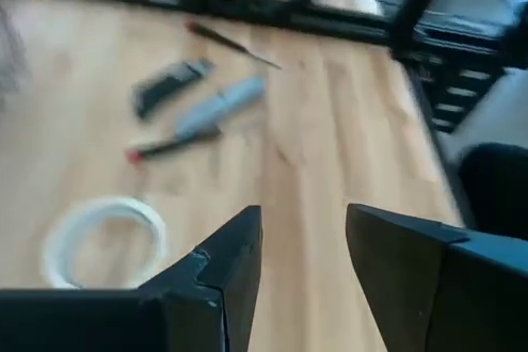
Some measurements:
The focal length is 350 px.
how far ahead along the gripper direction is the screwdriver located at x=173, y=143
Report lengths in millimetres.
=> It's 286 mm.
how far ahead along the gripper direction is the knife located at x=173, y=75
Report lengths in millimetres.
=> It's 363 mm.
The knife located at x=173, y=75: left or right of the hand?
=> Easy: left.
In the tool frame, what's the up-or-down component of the offset to the knife located at x=173, y=75 from the tool axis in millimetres?
=> About 10 mm up.
Which way is the screwdriver located at x=173, y=143 from the gripper, left or right?
=> Left, judging by the image.
